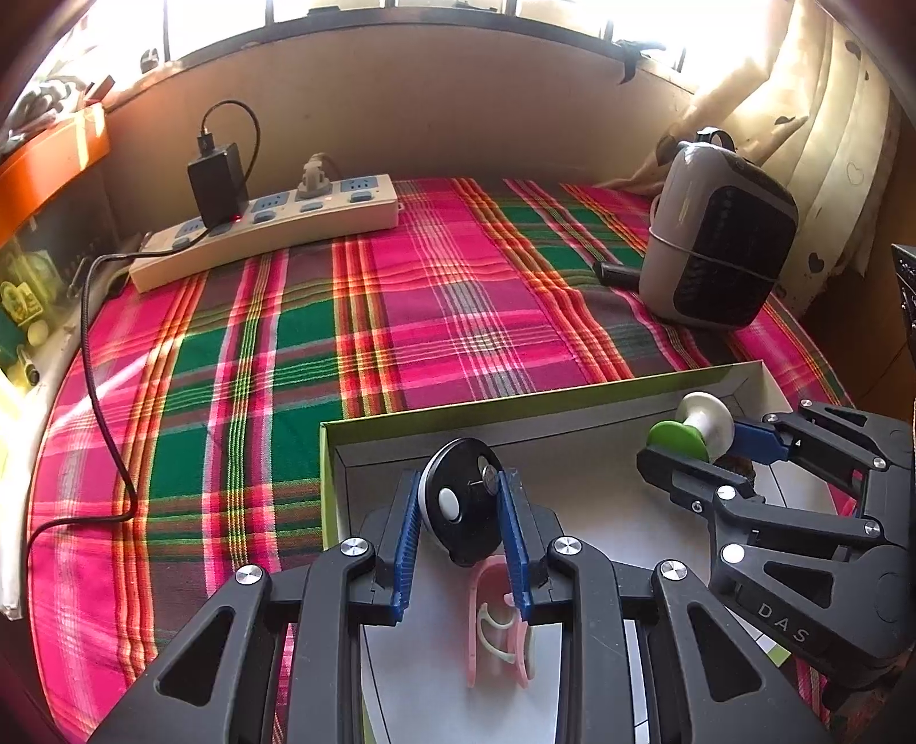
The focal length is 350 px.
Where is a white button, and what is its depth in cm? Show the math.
Location: (450, 507)
Edge pixels: (443, 488), (454, 521)
Size in the image = sqrt((454 - 443)**2 + (521 - 488)**2) = 35 px
True size ~ 1.1 cm
Distance = focal length * true size / size in the image = 350 * 1.1 / 35 = 11.0 cm
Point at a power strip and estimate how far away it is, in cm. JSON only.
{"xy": [358, 205], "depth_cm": 24.1}
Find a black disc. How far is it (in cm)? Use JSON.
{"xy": [469, 538], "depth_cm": 10.2}
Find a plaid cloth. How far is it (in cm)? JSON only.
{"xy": [221, 370], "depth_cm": 16.8}
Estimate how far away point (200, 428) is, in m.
0.146
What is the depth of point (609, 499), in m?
0.140
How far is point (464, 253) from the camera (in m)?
0.249
